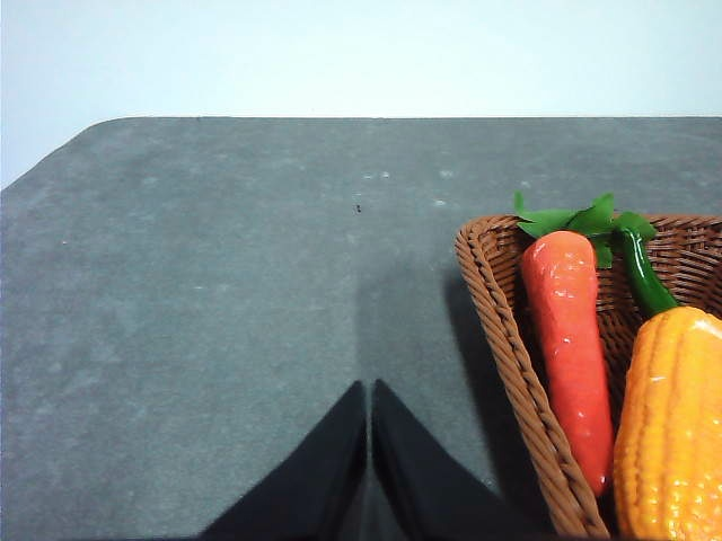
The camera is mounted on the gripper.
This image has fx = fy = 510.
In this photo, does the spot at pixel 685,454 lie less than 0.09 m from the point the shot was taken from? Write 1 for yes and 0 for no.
0
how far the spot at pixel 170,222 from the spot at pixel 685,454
Approx. 0.410 m
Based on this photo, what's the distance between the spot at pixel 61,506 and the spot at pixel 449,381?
Approx. 0.198 m
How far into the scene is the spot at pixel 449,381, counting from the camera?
Approx. 0.296 m
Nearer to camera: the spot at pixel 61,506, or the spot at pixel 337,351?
The spot at pixel 61,506
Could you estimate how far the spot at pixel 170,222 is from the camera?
Approx. 0.453 m
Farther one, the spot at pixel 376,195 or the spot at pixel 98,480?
The spot at pixel 376,195
